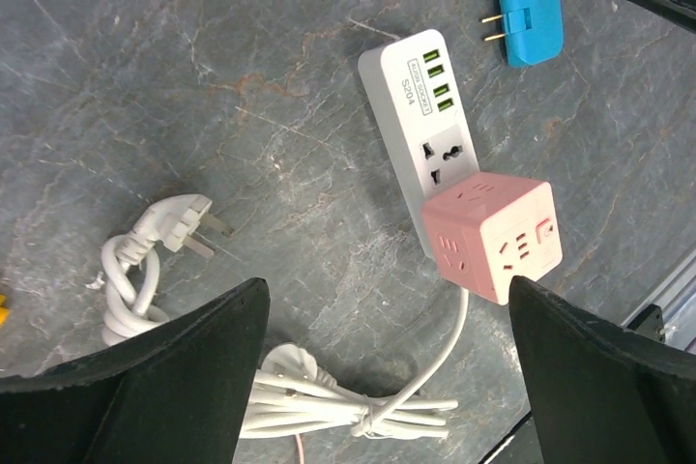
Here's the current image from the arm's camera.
How far is the blue plug from the end effector fingertips?
a: 0.919 metres
b: 0.472 metres
c: 0.243 metres
c
gap between jaw tips and the white power strip near x=407, y=72?
a: 0.089 metres
b: 0.270 metres
c: 0.051 metres
d: 0.155 metres
d
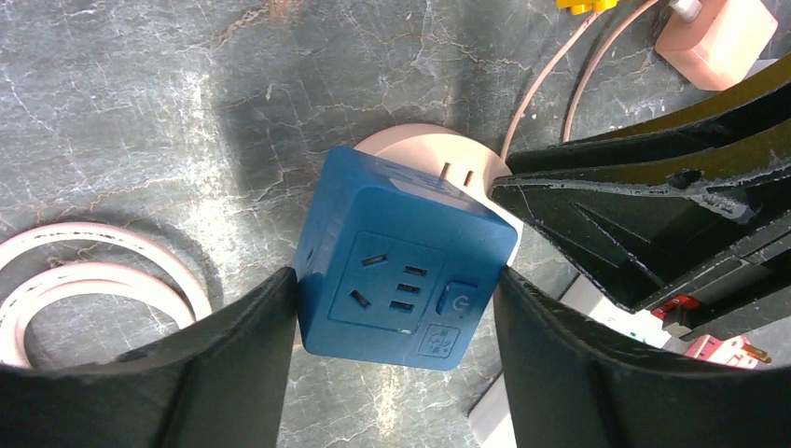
How far is the blue cube socket from the end effector fingertips (meters)?
0.030 metres
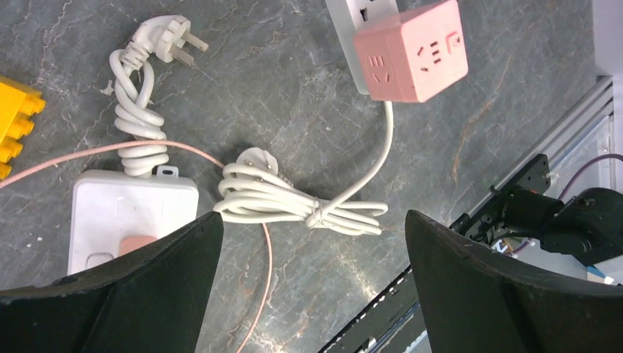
How far is the pink cube socket from the end effector fingertips?
a: 0.256 metres
b: 0.148 metres
b
